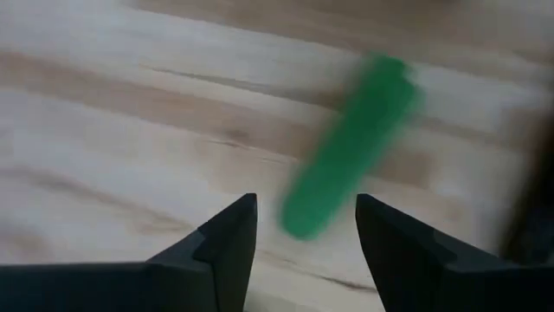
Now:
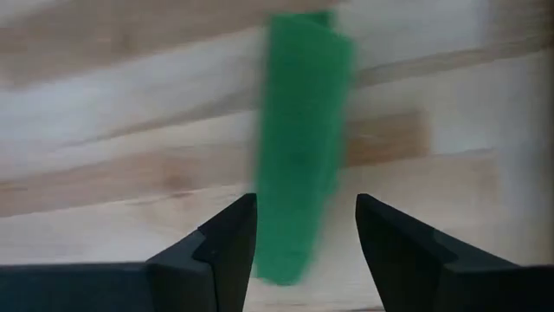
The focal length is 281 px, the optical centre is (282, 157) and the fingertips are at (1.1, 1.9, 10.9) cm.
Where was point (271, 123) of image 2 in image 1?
[343, 125]
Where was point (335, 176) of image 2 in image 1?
[360, 179]
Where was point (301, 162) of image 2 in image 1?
[349, 160]
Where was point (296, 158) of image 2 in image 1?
[347, 156]
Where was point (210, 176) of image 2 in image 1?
[266, 141]
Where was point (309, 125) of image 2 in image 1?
[367, 137]
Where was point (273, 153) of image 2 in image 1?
[335, 146]
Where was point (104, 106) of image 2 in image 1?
[204, 52]
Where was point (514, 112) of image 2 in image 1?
[490, 183]
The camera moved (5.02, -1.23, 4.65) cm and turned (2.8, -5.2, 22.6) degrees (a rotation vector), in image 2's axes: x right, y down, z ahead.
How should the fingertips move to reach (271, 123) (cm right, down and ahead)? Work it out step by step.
Same point in image 1: (343, 125)
Lens distortion: small
Corrected for the turn = (343, 125) rotated by (-2.8, 5.2, -22.6) degrees = (354, 112)
Disparity in x = 354 - 271 = 83 px
Pixels from centre = 354 - 282 = 72 px
Depth = (focal length × move right - pixels from centre × move ahead) / disparity = (281 × 5.02 - 72 × 4.65) / 83 = (1410.62 - 334.8) / 83 = 1075.82 / 83 = 13.0 cm
Right of the camera = (x - centre x) × depth / focal length = (271 - 282) × 13.0 / 281 = -0.5 cm
Down from the camera = (y - centre y) × depth / focal length = (123 - 157) × 13.0 / 281 = -1.6 cm
From the fingertips = (right, down, depth) - fingertips = (-0.5, -1.6, 13.0) - (1.1, 1.9, 10.9) = (-1.6, -3.5, 2.1) cm
Between the fingers? no
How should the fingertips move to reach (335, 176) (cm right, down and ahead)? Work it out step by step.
Same point in image 1: (360, 179)
Lens distortion: small
Corrected for the turn = (360, 179) rotated by (-2.8, 5.2, -22.6) degrees = (393, 156)
Disparity in x = 393 - 335 = 58 px
Pixels from centre = 393 - 282 = 111 px
Depth = (focal length × move right - pixels from centre × move ahead) / disparity = (281 × 5.02 - 111 × 4.65) / 58 = (1410.62 - 516.15) / 58 = 894.47 / 58 = 15.4 cm
Right of the camera = (x - centre x) × depth / focal length = (335 - 282) × 15.4 / 281 = 2.9 cm
Down from the camera = (y - centre y) × depth / focal length = (176 - 157) × 15.4 / 281 = 1.0 cm
From the fingertips = (right, down, depth) - fingertips = (2.9, 1.0, 15.4) - (1.1, 1.9, 10.9) = (1.8, -0.9, 4.5) cm
Between the fingers? no
